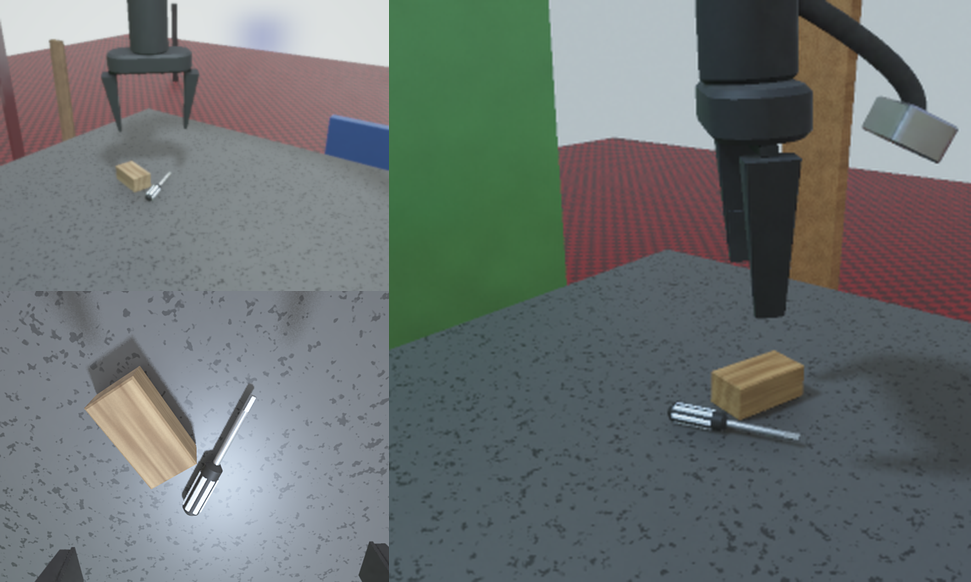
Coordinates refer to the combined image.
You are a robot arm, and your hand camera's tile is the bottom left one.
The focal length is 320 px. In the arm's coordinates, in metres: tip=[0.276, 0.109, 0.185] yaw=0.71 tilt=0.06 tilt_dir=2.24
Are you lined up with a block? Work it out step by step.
Block: at (143, 428)
Going straight down, the gripper lands at: (207, 436)
Offset right in the picture: about -0.036 m
Offset up in the picture: about 0.018 m
Picture right, in the arm's axes = (cos(yaw), sin(yaw)) = (cos(0.71), sin(0.71)) = (0.758, 0.652)
Picture up, in the arm's axes = (-sin(yaw), cos(yaw)) = (-0.652, 0.758)
Move = offset right * picture right + offset up * picture up = -0.036 * (0.758, 0.652) + 0.018 * (-0.652, 0.758) = (-0.039, -0.010) m
New position = tip + move = (0.276, 0.109) + (-0.039, -0.010) = (0.237, 0.099) m
Distance to move = sqrt((-0.039)^2 + (-0.010)^2) = 0.040 m
Lined up (within 0.02 m)? 0.040 >= 0.02, so no
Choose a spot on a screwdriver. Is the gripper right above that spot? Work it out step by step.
Screwdriver: at (213, 467)
Going straight down, the gripper lands at: (207, 436)
Offset right in the picture: about 0.003 m
Offset up in the picture: about -0.017 m
Picture right, in the arm's axes = (cos(yaw), sin(yaw)) = (cos(0.71), sin(0.71)) = (0.758, 0.652)
Picture up, in the arm's axes = (-sin(yaw), cos(yaw)) = (-0.652, 0.758)
Move = offset right * picture right + offset up * picture up = 0.003 * (0.758, 0.652) + (-0.017) * (-0.652, 0.758) = (0.013, -0.011) m
New position = tip + move = (0.276, 0.109) + (0.013, -0.011) = (0.289, 0.098) m
Distance to move = sqrt(0.013^2 + (-0.011)^2) = 0.017 m
Lined up (within 0.02 m)? 0.017 < 0.02, so yes
